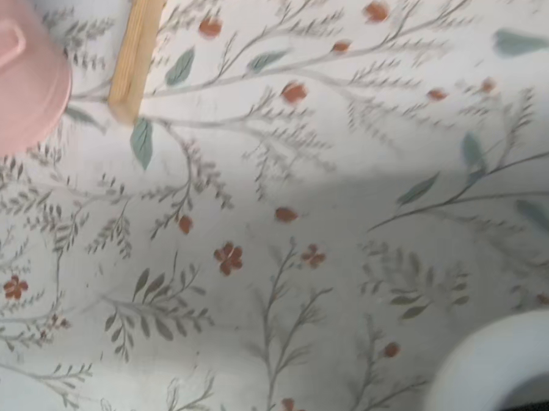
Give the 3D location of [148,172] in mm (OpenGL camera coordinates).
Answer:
(-78, 19, -240)

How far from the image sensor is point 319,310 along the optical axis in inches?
8.72

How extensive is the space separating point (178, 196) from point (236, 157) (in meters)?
0.041

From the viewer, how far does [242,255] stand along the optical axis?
228mm

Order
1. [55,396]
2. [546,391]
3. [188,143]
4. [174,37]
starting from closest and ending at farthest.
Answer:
[546,391] < [55,396] < [188,143] < [174,37]

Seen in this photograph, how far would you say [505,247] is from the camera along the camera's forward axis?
0.238m

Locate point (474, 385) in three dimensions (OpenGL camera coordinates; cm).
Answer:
(4.8, -4.3, -11.8)

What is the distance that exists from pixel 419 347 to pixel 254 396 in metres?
0.083

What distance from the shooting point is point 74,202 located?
23.1cm

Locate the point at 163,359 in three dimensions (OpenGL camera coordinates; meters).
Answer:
(-0.059, -0.076, -0.207)

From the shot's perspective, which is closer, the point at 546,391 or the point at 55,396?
the point at 546,391

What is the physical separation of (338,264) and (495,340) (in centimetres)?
11.1

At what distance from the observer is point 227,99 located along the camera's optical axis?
0.258 m

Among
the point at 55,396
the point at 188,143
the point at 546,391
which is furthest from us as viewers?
the point at 188,143

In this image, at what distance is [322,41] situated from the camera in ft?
0.900

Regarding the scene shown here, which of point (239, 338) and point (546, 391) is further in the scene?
point (239, 338)

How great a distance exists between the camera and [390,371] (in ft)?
0.705

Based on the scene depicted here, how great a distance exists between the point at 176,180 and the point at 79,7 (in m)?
0.152

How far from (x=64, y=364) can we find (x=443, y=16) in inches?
11.59

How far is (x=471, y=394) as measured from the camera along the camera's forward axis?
0.117 metres

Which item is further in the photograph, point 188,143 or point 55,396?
point 188,143

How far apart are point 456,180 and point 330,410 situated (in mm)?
132

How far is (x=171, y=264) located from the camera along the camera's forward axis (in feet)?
0.734
